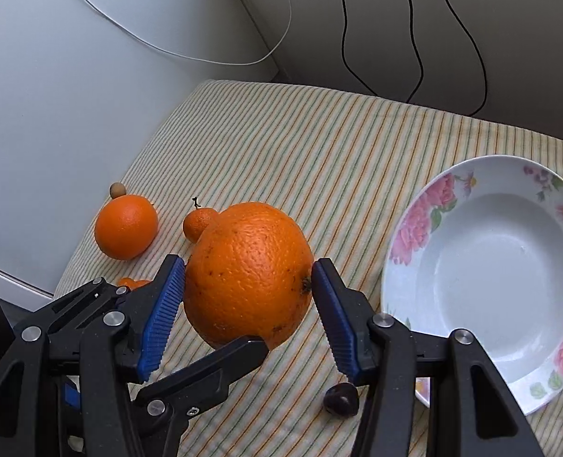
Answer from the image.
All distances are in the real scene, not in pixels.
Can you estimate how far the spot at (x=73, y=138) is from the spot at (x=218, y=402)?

Approximately 15.0 in.

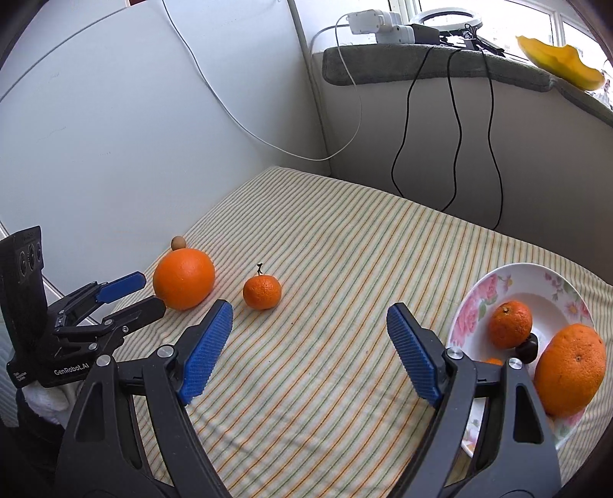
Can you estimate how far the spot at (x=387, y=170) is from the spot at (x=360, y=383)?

Approximately 15.8 in.

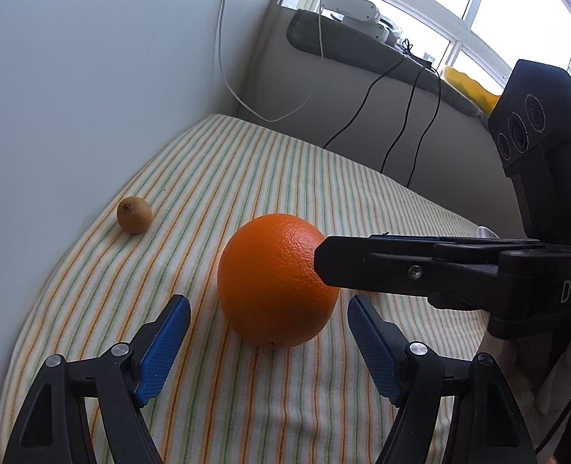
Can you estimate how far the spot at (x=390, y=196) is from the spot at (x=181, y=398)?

Approximately 12.2 in.

